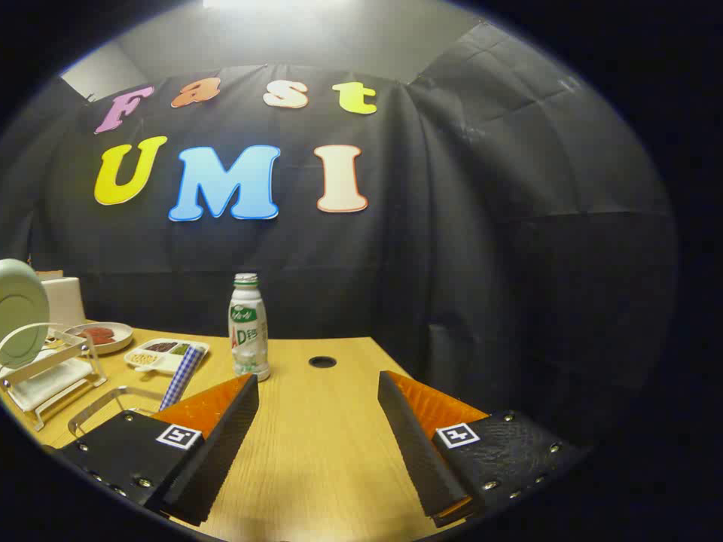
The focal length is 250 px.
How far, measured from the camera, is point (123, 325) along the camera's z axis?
380 mm

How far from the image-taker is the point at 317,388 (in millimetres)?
313

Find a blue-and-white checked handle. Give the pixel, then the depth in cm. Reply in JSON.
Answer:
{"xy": [182, 378], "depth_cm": 12.0}

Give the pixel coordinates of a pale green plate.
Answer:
(11, 310)

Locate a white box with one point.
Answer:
(64,299)

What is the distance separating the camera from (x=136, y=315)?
49.8cm

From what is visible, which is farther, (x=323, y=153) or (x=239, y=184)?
(x=323, y=153)

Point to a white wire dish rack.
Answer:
(49, 373)

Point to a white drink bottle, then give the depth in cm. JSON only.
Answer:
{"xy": [248, 327], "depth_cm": 31.8}

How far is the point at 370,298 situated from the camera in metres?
0.772

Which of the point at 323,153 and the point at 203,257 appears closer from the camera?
the point at 203,257

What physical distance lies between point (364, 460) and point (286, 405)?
0.457 ft

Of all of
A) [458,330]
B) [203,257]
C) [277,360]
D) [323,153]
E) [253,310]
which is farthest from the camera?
[323,153]

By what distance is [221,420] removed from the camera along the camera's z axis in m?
0.075

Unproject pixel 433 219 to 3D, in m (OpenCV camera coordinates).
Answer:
(0.255, -0.205, 0.823)

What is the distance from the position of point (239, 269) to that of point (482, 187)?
2.530 ft

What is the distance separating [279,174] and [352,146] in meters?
0.303

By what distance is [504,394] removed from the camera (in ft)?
1.579

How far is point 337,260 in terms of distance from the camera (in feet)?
2.462

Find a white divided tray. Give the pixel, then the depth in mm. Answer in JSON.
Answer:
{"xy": [164, 352], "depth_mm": 324}

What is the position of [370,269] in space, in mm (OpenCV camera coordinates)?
(30, -7, 776)

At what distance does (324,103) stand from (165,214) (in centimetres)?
78.5

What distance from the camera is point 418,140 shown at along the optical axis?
867mm
